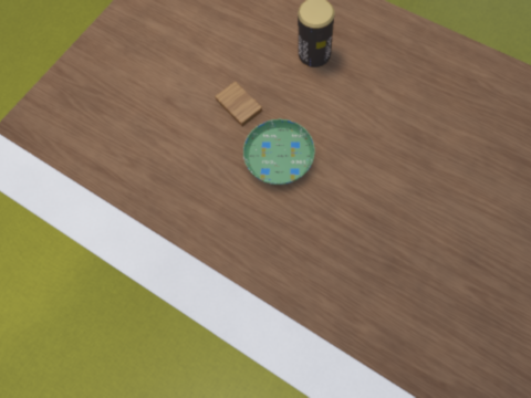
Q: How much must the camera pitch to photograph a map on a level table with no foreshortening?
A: Roughly 21 deg.
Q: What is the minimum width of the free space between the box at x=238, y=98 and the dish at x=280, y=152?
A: Roughly 3 cm.
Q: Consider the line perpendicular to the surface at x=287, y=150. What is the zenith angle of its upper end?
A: Roughly 0 deg.
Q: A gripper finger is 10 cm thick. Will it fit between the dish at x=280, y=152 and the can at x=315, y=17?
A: Yes.
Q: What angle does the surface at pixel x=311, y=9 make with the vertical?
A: Roughly 90 deg.
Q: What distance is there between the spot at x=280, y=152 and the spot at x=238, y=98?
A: Roughly 14 cm.
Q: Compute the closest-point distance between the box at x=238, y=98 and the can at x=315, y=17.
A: Roughly 13 cm.
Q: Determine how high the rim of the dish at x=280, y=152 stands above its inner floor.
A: Roughly 2 cm.
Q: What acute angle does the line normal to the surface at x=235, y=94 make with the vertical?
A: Roughly 0 deg.
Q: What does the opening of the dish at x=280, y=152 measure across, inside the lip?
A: Roughly 13 cm.
